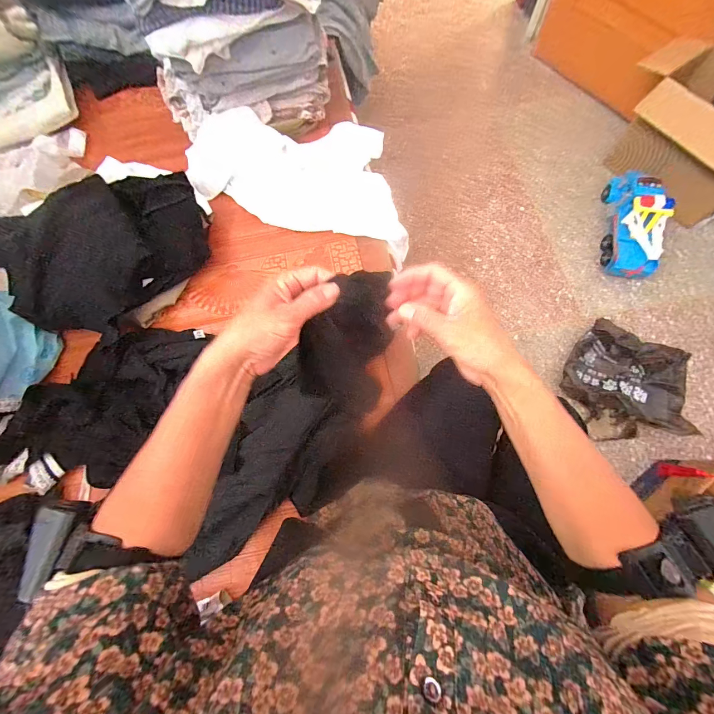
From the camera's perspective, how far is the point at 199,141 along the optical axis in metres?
0.63

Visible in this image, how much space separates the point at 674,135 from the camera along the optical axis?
2.875 ft

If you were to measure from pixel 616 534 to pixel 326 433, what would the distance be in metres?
0.36

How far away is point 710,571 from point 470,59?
1.66 meters

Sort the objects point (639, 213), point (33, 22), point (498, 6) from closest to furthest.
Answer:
point (33, 22)
point (639, 213)
point (498, 6)

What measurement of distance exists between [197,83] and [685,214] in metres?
1.33

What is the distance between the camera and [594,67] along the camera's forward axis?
3.489 ft

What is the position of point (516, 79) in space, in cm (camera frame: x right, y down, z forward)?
(58.2, -101.7, 117.5)

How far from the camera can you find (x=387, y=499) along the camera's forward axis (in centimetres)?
37.7

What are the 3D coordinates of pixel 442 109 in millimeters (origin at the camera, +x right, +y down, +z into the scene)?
(325, -938, 1218)

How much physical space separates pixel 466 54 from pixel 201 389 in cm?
164.8

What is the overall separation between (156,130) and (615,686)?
1.07m

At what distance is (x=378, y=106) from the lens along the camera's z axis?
1.25 meters

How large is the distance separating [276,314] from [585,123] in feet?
4.64

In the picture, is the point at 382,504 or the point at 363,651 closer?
the point at 363,651

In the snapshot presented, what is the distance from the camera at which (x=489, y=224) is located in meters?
1.09

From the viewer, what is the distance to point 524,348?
3.187 ft

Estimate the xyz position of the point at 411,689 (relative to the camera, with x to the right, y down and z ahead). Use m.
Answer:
(0.029, 0.180, 0.174)

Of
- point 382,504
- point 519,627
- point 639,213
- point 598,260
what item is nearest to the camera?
point 519,627

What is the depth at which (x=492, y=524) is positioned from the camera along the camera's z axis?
357mm

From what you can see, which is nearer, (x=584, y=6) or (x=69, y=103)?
(x=69, y=103)

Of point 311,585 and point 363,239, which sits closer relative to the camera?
point 311,585

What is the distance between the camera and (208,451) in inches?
11.19
